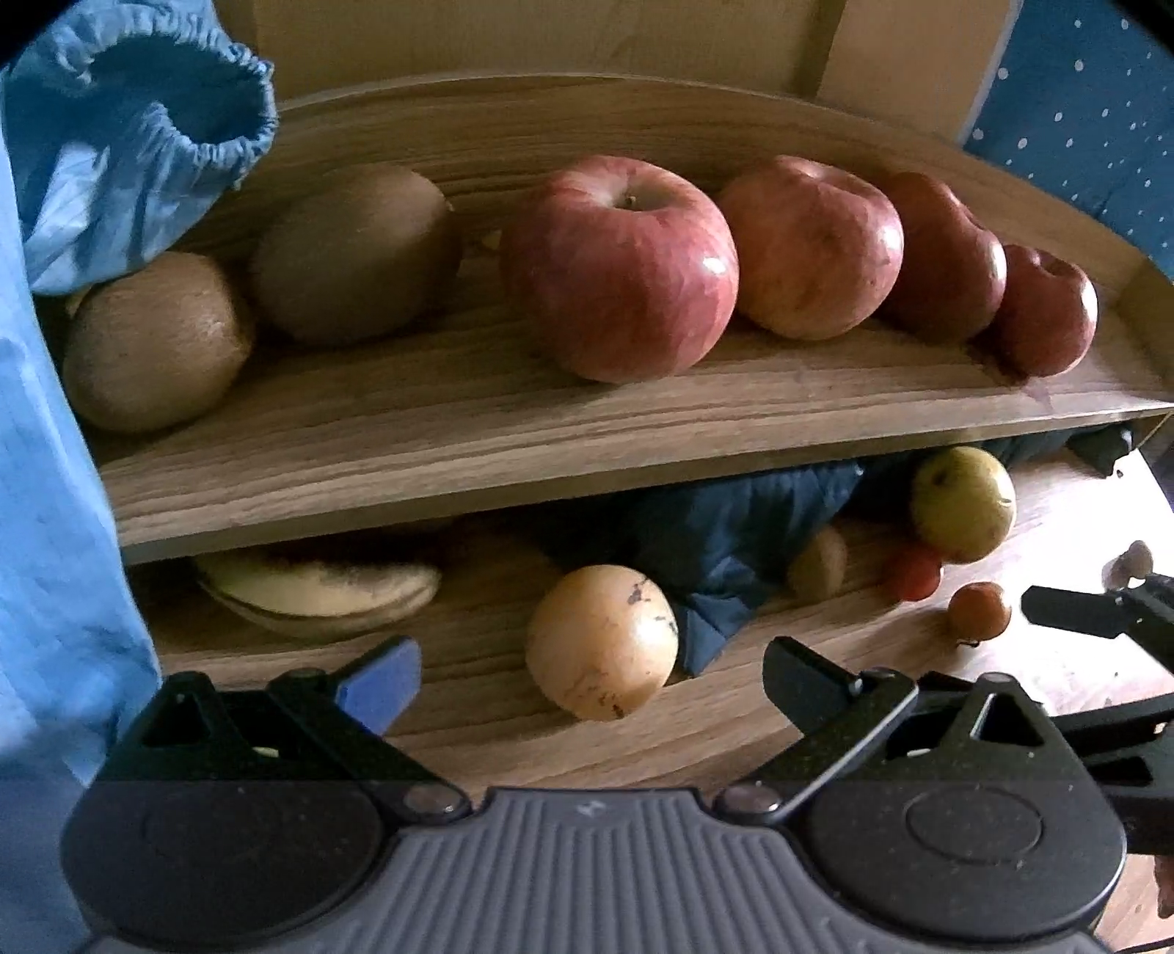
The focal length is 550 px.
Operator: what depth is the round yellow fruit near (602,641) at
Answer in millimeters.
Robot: Depth: 156 mm.
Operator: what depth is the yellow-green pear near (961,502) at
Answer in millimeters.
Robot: Depth: 186 mm.
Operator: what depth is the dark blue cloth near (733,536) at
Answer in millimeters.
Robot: Depth: 182 mm.
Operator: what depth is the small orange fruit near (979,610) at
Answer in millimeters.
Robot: Depth: 185 mm.
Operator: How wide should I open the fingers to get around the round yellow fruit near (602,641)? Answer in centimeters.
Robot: It measures about 4.5 cm.
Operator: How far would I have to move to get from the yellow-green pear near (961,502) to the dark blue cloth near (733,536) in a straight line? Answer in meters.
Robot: About 0.102 m, straight-line.
